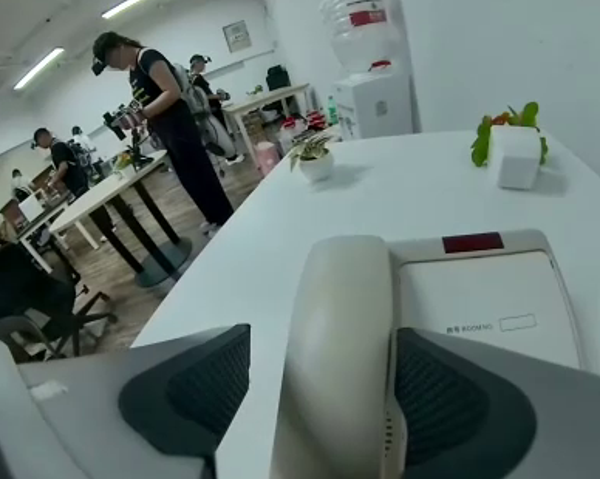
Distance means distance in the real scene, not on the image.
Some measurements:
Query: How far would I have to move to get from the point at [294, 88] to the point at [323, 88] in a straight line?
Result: Straight line: 18.7 in.
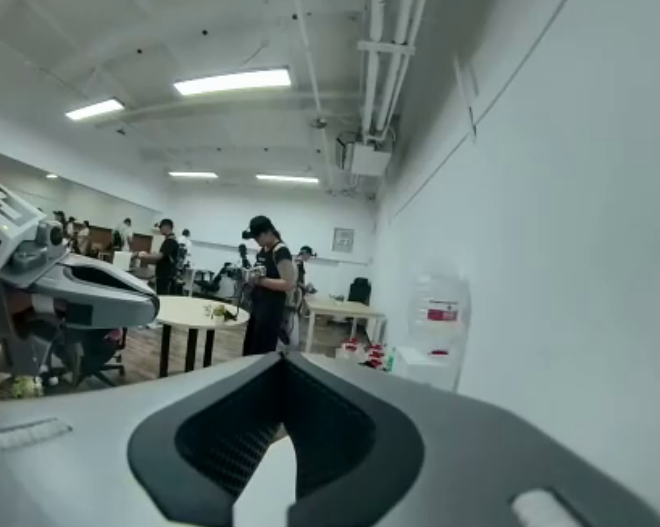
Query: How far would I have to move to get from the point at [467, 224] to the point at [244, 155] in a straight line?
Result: Straight line: 183.8 in.
